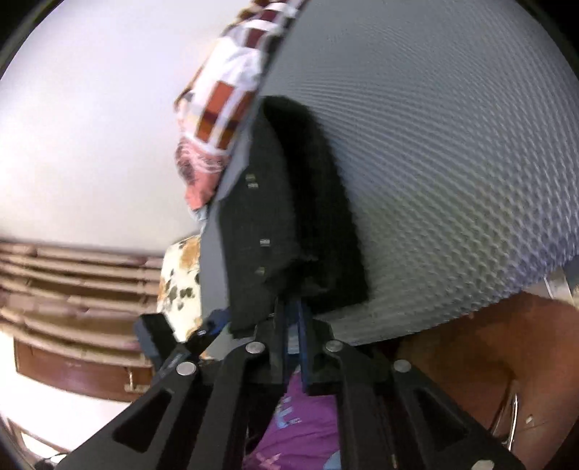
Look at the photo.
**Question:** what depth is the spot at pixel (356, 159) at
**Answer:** 154 mm.

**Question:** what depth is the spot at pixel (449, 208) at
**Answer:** 90 mm.

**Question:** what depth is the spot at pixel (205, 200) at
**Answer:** 728 mm.

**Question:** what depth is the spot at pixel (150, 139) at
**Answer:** 615 mm.

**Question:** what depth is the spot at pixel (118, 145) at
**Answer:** 583 mm.

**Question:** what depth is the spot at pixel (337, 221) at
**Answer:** 155 mm.

